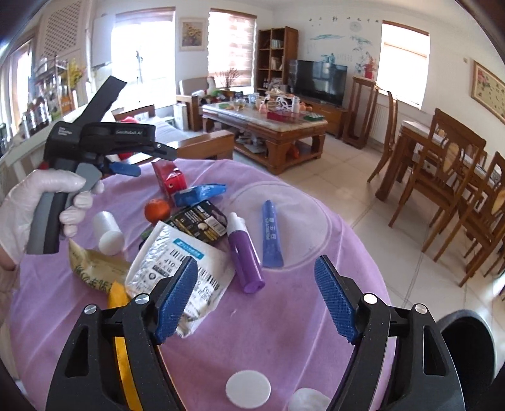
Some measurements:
I'm about to grab the purple bottle @ x=245, y=253. How wide is it?
Answer:
roughly 2.6 cm
Can you tell how far the purple bottle @ x=245, y=253 is from the camera?
Answer:
roughly 19.8 cm
